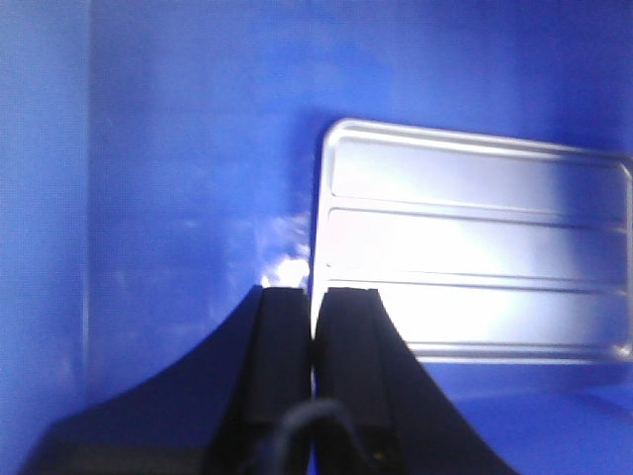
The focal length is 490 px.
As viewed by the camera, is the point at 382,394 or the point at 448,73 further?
the point at 448,73

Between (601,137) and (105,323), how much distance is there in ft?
1.015

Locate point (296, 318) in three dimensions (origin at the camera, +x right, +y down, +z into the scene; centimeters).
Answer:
(-0.2, 2.0, 9.7)

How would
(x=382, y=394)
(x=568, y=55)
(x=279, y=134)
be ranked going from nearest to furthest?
(x=382, y=394)
(x=279, y=134)
(x=568, y=55)

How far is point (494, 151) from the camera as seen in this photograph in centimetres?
29.2

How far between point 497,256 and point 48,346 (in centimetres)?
23.9

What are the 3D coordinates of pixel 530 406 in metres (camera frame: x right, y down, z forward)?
(0.136, 0.115, 0.297)

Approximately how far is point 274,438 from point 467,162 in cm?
24.7

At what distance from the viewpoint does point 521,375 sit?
0.280m

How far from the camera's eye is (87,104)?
240 mm

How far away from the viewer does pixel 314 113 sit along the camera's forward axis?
27.0 centimetres

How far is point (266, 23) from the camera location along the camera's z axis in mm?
271

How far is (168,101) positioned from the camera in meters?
0.253

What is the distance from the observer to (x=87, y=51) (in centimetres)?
24.0

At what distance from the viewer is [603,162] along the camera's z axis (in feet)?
1.007

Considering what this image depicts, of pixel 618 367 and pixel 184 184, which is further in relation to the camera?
pixel 618 367

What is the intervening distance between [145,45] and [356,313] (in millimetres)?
210

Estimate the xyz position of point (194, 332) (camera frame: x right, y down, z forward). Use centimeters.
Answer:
(-5.7, 6.0, 25.2)

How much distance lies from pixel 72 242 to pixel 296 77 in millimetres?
143

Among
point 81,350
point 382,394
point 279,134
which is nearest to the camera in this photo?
point 382,394

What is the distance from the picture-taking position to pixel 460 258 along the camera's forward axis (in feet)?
0.924

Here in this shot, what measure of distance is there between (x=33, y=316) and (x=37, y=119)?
85mm

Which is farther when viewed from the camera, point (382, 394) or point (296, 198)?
point (296, 198)
